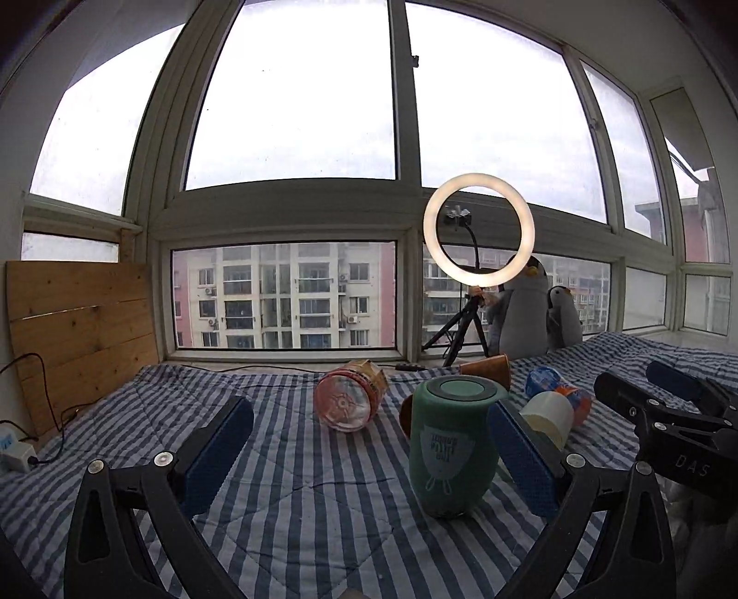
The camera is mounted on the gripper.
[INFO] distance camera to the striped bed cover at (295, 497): 9 inches.
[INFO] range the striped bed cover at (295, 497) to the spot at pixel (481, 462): 7 inches.
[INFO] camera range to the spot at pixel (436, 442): 7 inches.
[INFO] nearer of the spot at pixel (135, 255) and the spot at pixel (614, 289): The spot at pixel (135, 255).
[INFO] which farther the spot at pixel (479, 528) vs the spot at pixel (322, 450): The spot at pixel (322, 450).
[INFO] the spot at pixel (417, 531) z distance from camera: 7 inches.
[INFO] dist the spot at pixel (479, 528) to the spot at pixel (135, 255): 34 inches.
